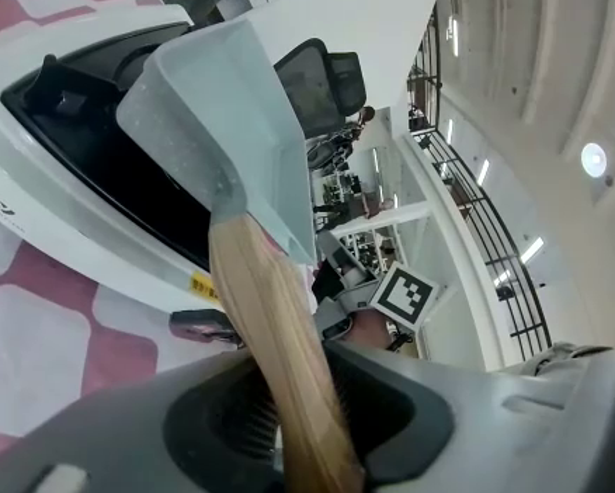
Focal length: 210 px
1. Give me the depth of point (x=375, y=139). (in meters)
5.227m
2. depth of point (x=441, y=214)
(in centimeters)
376.3cm
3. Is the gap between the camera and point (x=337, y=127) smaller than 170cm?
yes
